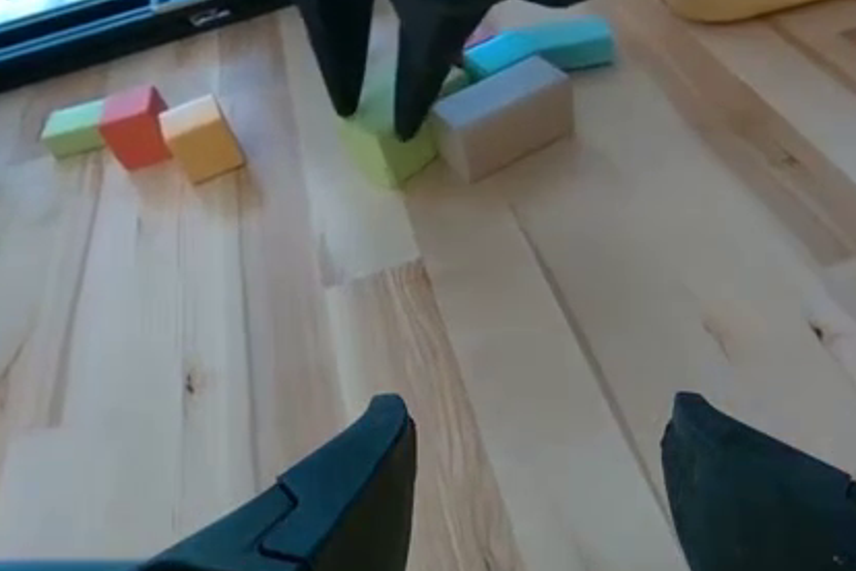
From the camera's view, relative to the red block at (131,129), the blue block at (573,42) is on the right.
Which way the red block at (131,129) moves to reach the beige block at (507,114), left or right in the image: right.
